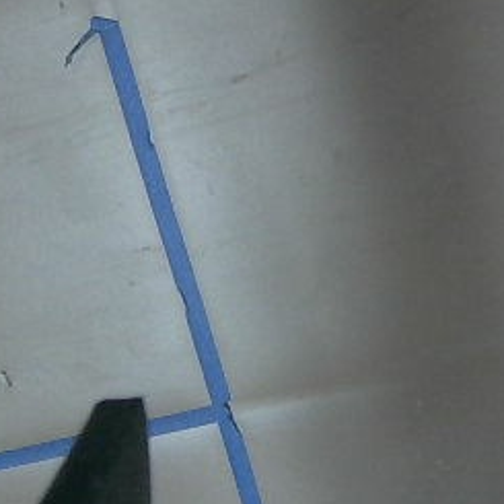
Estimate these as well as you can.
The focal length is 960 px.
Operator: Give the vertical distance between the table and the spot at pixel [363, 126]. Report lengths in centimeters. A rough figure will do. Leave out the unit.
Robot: 0
